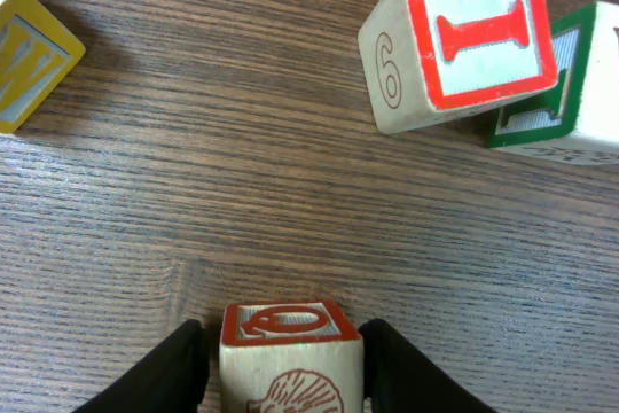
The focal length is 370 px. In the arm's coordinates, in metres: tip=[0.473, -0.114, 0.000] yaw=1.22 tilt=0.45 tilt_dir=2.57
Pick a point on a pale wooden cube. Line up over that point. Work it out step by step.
Pale wooden cube: at (290, 366)
Going straight down, the gripper lands at: (286, 338)
Gap right in the image ≈ -0.002 m
Gap up in the image ≈ 0.002 m
Image right, in the arm's axes = (cos(yaw), sin(yaw)) = (cos(1.22), sin(1.22)) = (0.344, 0.939)
Image up, in the arm's axes = (-sin(yaw), cos(yaw)) = (-0.939, 0.344)
Move = gap right × image right + gap up × image up = -0.002 × (0.344, 0.939) + 0.002 × (-0.939, 0.344) = (-0.003, -0.001) m
Goal = tip + move = (0.473, -0.114) + (-0.003, -0.001) = (0.470, -0.115) m
Distance to move = √((-0.003)² + (-0.001)²) = 0.003 m
Lined up before the move (within 0.02 m)? 0.003 < 0.02, so yes
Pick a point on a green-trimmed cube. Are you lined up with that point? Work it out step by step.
Green-trimmed cube: at (597, 98)
Going straight down, the gripper lands at: (286, 338)
Gap right in the image ≈ 0.065 m
Gap up in the image ≈ 0.059 m
Image right, in the arm's axes = (cos(yaw), sin(yaw)) = (cos(1.22), sin(1.22)) = (0.344, 0.939)
Image up, in the arm's axes = (-sin(yaw), cos(yaw)) = (-0.939, 0.344)
Move = gap right × image right + gap up × image up = 0.065 × (0.344, 0.939) + 0.059 × (-0.939, 0.344) = (-0.033, 0.081) m
Goal = tip + move = (0.473, -0.114) + (-0.033, 0.081) = (0.440, -0.033) m
Distance to move = √((-0.033)² + 0.081²) = 0.087 m
Lined up (within 0.02 m)? 0.087 ≥ 0.02, so no
